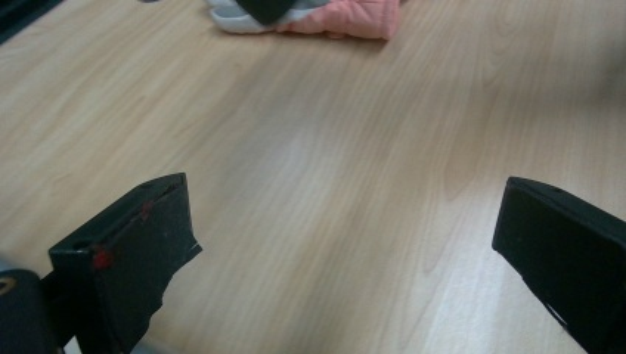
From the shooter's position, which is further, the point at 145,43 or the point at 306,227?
the point at 145,43

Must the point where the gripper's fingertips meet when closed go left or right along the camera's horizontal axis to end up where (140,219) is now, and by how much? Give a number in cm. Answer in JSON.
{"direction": "left", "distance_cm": 4.6}

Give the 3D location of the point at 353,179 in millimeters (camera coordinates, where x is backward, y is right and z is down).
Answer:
(-248, 33, 2)

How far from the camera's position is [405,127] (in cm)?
27.0

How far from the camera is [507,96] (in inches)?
11.13

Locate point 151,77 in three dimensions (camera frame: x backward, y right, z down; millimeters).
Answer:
(-310, -156, -97)

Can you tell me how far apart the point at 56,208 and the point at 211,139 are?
128 mm

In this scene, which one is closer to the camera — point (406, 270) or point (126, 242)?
point (126, 242)

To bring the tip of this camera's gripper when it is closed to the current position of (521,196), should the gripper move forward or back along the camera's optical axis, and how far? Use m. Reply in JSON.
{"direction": "back", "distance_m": 0.036}

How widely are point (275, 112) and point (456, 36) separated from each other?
0.669 feet

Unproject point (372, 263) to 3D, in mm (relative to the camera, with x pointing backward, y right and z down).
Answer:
(-215, 41, 59)

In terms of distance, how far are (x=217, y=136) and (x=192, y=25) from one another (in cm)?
15.8

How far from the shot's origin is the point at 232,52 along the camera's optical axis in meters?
0.323

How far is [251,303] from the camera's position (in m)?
0.206

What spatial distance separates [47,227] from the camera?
236mm

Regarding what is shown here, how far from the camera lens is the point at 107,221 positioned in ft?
0.204

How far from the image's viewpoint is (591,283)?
0.202 feet

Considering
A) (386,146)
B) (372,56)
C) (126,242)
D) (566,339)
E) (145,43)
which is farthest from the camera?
(145,43)

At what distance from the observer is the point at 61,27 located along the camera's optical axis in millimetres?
353

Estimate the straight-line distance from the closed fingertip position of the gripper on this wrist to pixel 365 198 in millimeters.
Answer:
131

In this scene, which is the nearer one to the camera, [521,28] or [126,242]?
[126,242]

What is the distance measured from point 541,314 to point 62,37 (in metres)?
0.499

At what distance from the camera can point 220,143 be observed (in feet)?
0.880

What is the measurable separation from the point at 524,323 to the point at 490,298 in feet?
0.073

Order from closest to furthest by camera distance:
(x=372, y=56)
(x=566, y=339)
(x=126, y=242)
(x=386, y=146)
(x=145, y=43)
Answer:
(x=126, y=242), (x=566, y=339), (x=386, y=146), (x=372, y=56), (x=145, y=43)

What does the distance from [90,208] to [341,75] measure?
9.38 inches

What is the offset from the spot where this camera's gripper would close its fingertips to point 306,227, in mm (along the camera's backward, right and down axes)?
(-117, -14, 30)
